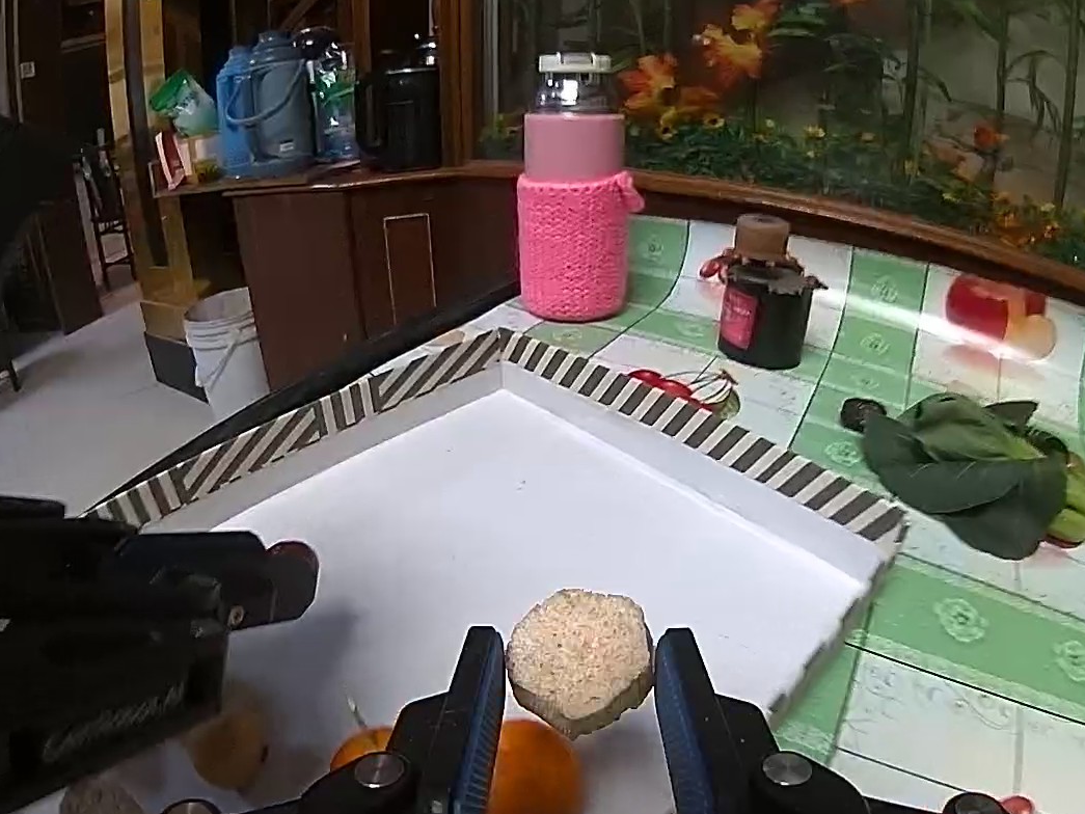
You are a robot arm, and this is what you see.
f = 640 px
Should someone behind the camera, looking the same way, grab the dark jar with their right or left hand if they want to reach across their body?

Left

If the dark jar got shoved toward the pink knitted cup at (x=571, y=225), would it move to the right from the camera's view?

No

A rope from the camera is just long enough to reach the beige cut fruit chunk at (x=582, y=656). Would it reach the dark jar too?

No

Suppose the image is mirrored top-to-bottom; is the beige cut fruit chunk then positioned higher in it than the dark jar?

Yes

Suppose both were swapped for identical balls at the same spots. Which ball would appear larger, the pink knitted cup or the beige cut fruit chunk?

The beige cut fruit chunk

